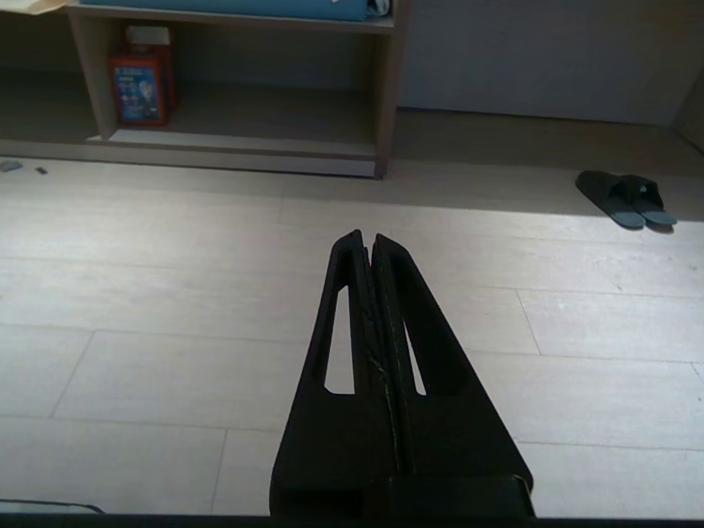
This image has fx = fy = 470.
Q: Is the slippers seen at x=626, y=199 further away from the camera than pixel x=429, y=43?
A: no
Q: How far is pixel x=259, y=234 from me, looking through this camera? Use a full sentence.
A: From the viewpoint of this photo, pixel x=259, y=234 is 117.9 centimeters away.
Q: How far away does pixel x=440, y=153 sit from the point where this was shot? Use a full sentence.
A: Pixel x=440, y=153 has a depth from the camera of 157.3 centimeters.
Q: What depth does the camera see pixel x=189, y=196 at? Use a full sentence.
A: From where the picture was taken, pixel x=189, y=196 is about 127.5 centimeters away.
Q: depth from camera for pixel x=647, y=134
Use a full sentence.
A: From the lens, pixel x=647, y=134 is about 181.2 centimeters away.
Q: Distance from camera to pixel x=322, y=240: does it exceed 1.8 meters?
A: no
